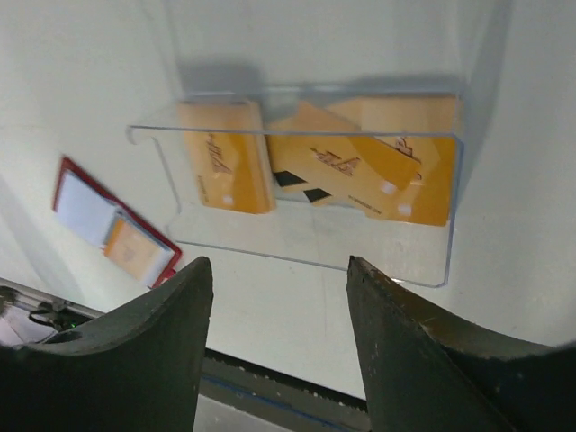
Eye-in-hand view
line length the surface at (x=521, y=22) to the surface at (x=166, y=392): 21.9 cm.
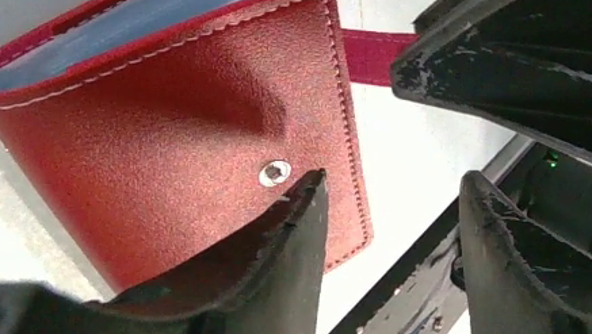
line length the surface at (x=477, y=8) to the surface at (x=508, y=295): 8.0 cm.
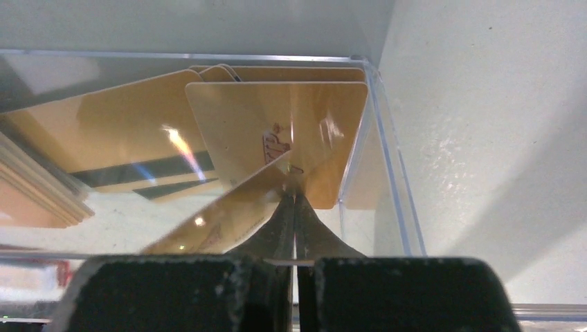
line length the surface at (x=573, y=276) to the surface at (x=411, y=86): 28.9 cm.
